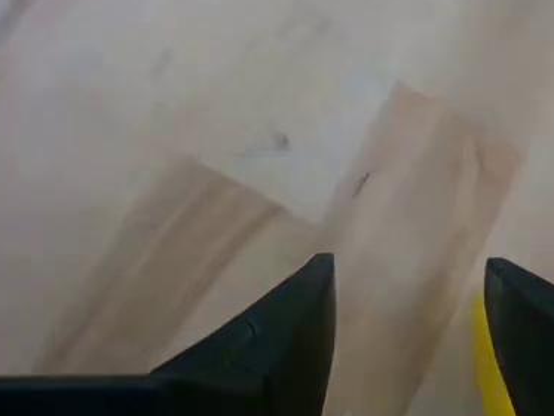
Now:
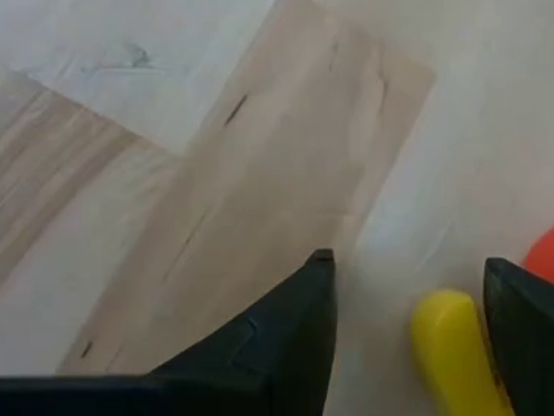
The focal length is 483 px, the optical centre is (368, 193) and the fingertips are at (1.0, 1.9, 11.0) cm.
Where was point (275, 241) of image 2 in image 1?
[395, 292]
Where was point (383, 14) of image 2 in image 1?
[478, 102]
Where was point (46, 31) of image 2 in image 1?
[208, 121]
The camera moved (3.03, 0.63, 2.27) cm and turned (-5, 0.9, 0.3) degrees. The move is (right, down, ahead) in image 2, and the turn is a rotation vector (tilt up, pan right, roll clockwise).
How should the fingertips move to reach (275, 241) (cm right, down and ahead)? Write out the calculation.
Same point in image 1: (395, 292)
Lens distortion: small
With the camera's turn undone = (395, 292) rotated by (5, -0.9, -0.3) degrees = (387, 249)
Parallax in x = 387 - 275 = 112 px
Pixels from centre = 387 - 368 = 19 px
Depth = (focal length * move right - pixels from centre * move ahead) / parallax = (483 * 3.03 - 19 * 2.27) / 112 = (1463.49 - 43.13) / 112 = 1420.36 / 112 = 12.7 cm
Right of the camera = (x - centre x) * depth / focal length = (275 - 368) * 12.7 / 483 = -2.4 cm
Down from the camera = (y - centre y) * depth / focal length = (241 - 193) * 12.7 / 483 = 1.3 cm
Offset = (right, down, depth) - fingertips = (-2.4, 1.3, 12.7) - (1.0, 1.9, 11.0) = (-3.4, -0.6, 1.7) cm
Between the fingers? no
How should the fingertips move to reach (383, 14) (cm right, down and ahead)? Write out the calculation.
Same point in image 1: (478, 102)
Lens distortion: small
With the camera's turn undone = (478, 102) rotated by (5, -0.9, -0.3) degrees = (472, 57)
Parallax in x = 472 - 383 = 89 px
Pixels from centre = 472 - 368 = 104 px
Depth = (focal length * move right - pixels from centre * move ahead) / parallax = (483 * 3.03 - 104 * 2.27) / 89 = (1463.49 - 236.08) / 89 = 1227.41 / 89 = 13.8 cm
Right of the camera = (x - centre x) * depth / focal length = (383 - 368) * 13.8 / 483 = 0.4 cm
Down from the camera = (y - centre y) * depth / focal length = (14 - 193) * 13.8 / 483 = -5.1 cm
Offset = (right, down, depth) - fingertips = (0.4, -5.1, 13.8) - (1.0, 1.9, 11.0) = (-0.6, -7.0, 2.8) cm
Between the fingers? no
